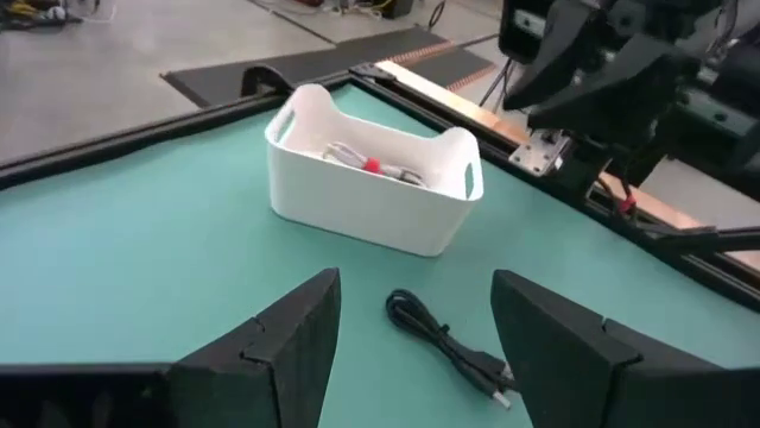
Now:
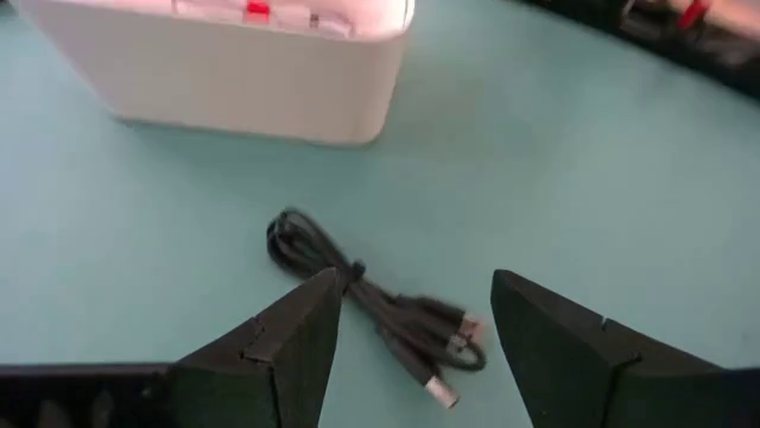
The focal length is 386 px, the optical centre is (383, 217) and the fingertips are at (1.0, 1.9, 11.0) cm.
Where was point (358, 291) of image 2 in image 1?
[446, 340]
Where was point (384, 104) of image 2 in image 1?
[451, 235]
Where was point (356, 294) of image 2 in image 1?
[445, 342]
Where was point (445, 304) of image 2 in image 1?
[499, 355]
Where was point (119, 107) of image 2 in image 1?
[287, 210]
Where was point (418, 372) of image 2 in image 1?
[486, 388]
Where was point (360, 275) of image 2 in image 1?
[446, 332]
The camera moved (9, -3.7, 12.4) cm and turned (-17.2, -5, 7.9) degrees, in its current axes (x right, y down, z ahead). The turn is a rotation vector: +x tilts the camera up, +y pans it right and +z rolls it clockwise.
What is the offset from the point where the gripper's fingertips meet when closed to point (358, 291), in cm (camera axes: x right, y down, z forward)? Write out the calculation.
In image 1: (446, 340)
Lens distortion: small
With the camera's turn undone = (446, 340) rotated by (17.2, 5, -7.9) degrees = (486, 210)
Parallax in x = 486 - 358 = 128 px
Pixels from centre = 486 - 383 = 103 px
Depth = (focal length * move right - pixels from centre * move ahead) / parallax = (386 * 9 - 103 * 12.4) / 128 = (3474 - 1277.2) / 128 = 2196.8 / 128 = 17.2 cm
Right of the camera = (x - centre x) * depth / focal length = (358 - 383) * 17.2 / 386 = -1.1 cm
Down from the camera = (y - centre y) * depth / focal length = (291 - 217) * 17.2 / 386 = 3.3 cm
From the fingertips = (right, down, depth) - fingertips = (-1.1, 3.3, 17.2) - (1.0, 1.9, 11.0) = (-2.1, 1.4, 6.2) cm
Between the fingers? no
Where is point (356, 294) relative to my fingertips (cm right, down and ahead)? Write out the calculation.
In image 1: (445, 342)
Lens distortion: small
With the camera's turn undone = (445, 342) rotated by (17.2, 5, -7.9) degrees = (485, 212)
Parallax in x = 485 - 356 = 129 px
Pixels from centre = 485 - 383 = 102 px
Depth = (focal length * move right - pixels from centre * move ahead) / parallax = (386 * 9 - 102 * 12.4) / 129 = (3474 - 1264.8) / 129 = 2209.2 / 129 = 17.1 cm
Right of the camera = (x - centre x) * depth / focal length = (356 - 383) * 17.1 / 386 = -1.2 cm
Down from the camera = (y - centre y) * depth / focal length = (294 - 217) * 17.1 / 386 = 3.4 cm
From the fingertips = (right, down, depth) - fingertips = (-1.2, 3.4, 17.1) - (1.0, 1.9, 11.0) = (-2.2, 1.5, 6.1) cm
Between the fingers? no
